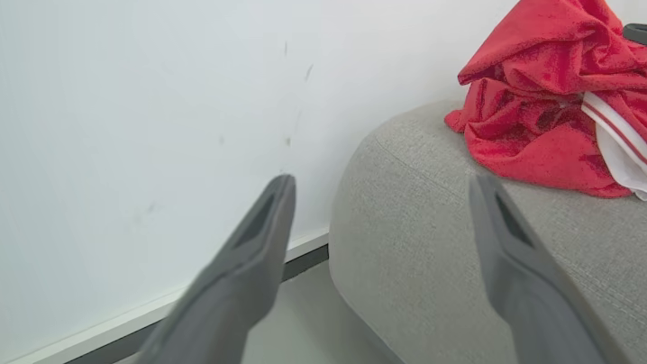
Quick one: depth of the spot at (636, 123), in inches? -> It's roughly 12.8 in from the lens.
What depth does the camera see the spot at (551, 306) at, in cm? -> The camera is 7.3 cm from the spot at (551, 306).
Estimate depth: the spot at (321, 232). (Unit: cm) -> Roughly 73.0 cm from the viewpoint.
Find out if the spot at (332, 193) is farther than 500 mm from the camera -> Yep
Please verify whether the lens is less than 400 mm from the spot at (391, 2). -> Nope
